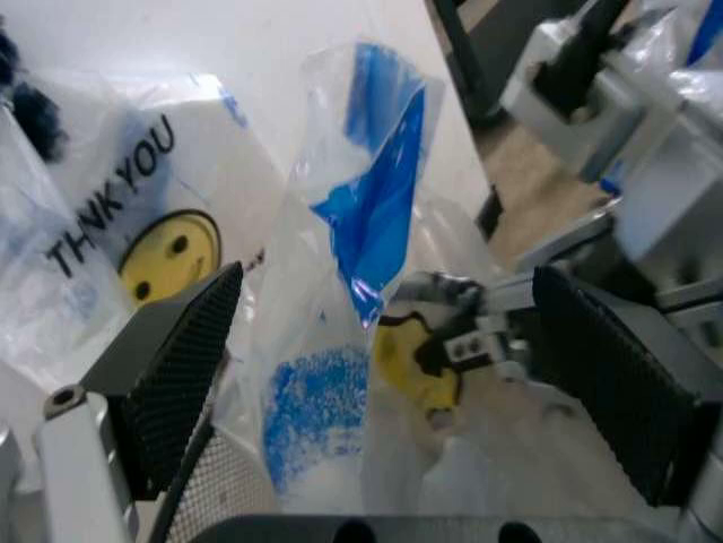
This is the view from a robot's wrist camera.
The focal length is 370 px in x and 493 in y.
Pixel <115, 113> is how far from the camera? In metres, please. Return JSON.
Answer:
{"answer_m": 0.350}
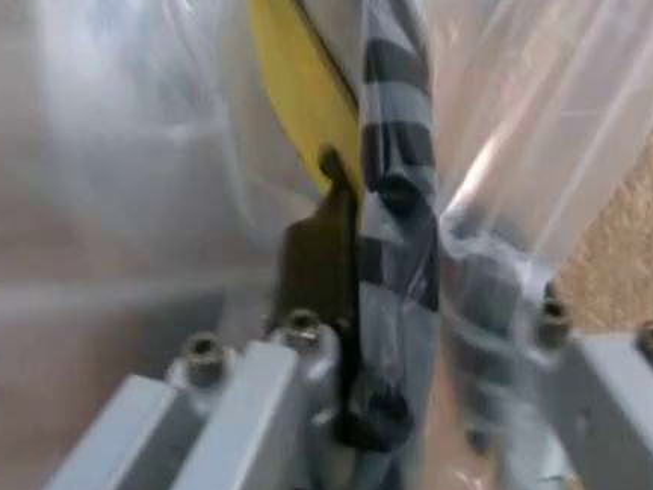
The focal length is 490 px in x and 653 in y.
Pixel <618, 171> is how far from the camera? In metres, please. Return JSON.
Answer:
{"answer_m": 0.295}
